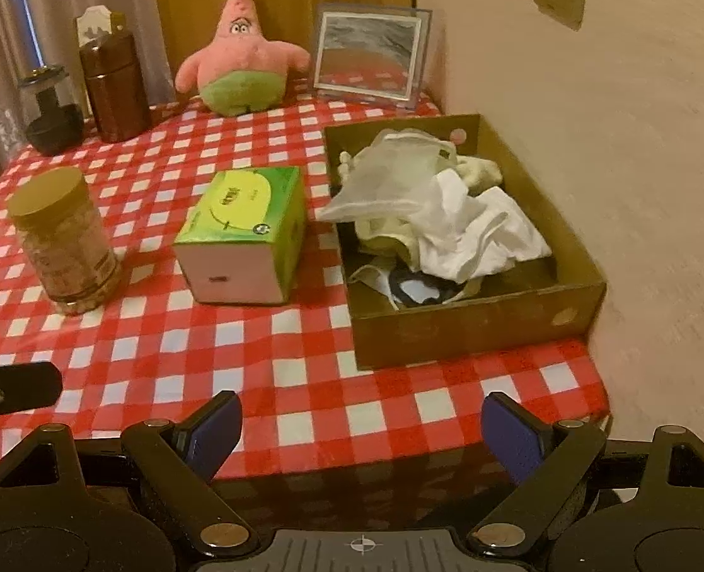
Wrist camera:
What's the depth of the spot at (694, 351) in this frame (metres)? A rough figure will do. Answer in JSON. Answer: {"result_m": 0.24}
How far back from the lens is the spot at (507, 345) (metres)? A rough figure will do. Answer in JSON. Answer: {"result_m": 0.38}
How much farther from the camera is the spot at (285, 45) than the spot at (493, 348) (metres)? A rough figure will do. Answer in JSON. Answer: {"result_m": 0.38}
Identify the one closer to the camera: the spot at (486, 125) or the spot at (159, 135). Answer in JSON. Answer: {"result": "spot at (486, 125)"}
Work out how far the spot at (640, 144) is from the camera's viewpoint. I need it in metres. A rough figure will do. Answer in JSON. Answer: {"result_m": 0.27}
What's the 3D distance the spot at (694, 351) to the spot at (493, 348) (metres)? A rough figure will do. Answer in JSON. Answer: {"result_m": 0.17}
